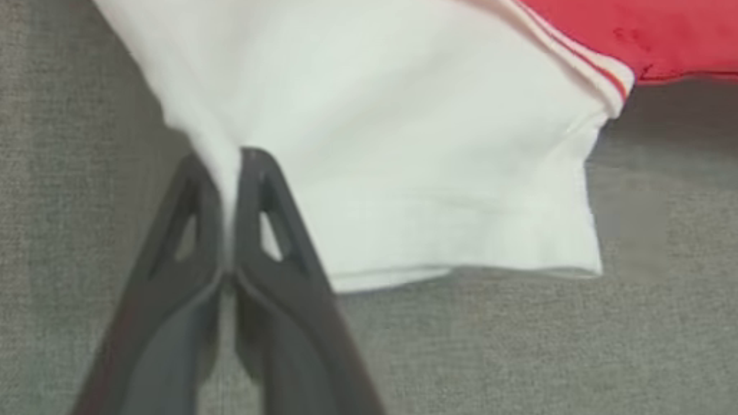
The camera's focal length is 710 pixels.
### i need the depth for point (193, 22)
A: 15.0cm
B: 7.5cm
A

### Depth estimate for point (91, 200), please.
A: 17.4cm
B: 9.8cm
A

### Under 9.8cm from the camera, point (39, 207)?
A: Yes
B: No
B

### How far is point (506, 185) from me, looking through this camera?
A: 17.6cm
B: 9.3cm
A

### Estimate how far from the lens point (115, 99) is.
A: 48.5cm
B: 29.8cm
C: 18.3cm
C

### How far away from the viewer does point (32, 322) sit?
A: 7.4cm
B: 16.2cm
B

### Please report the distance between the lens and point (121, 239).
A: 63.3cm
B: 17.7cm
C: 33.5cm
B

